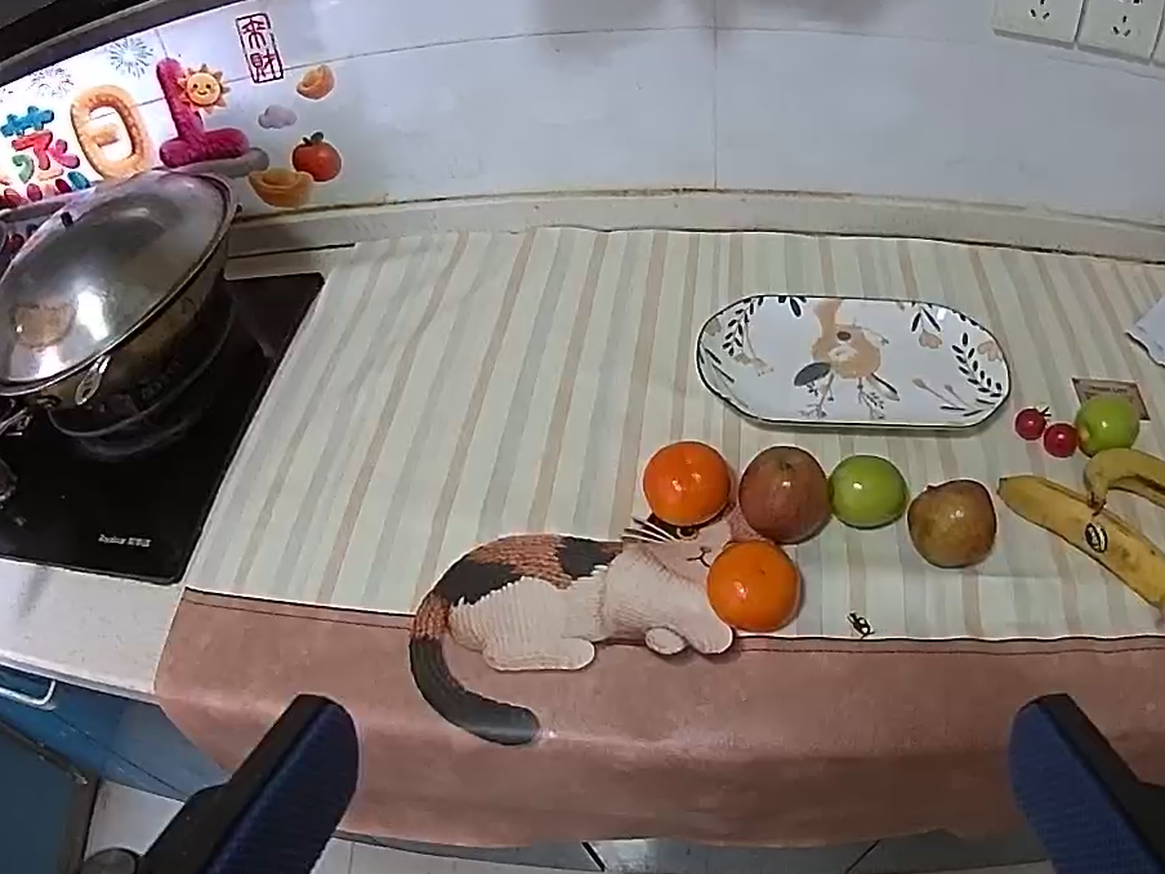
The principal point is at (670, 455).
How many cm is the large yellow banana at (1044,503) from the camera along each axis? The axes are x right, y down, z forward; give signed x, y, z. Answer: (28.6, 2.7, 57.9)
